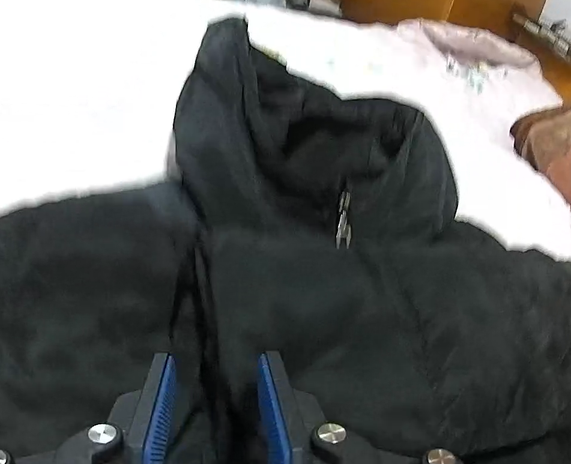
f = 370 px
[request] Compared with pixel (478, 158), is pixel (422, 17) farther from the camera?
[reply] yep
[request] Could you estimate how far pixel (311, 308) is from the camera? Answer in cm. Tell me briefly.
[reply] That's 16.8cm.
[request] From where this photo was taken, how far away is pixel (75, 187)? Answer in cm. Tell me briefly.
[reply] I'd estimate 25.4cm.
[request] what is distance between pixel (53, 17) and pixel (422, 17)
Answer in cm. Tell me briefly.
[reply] My estimate is 130.0cm.
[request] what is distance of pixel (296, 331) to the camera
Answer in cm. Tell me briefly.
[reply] Depth: 15.9cm.
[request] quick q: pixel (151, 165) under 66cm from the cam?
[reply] yep
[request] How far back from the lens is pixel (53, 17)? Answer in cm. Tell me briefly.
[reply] Roughly 53.1cm.
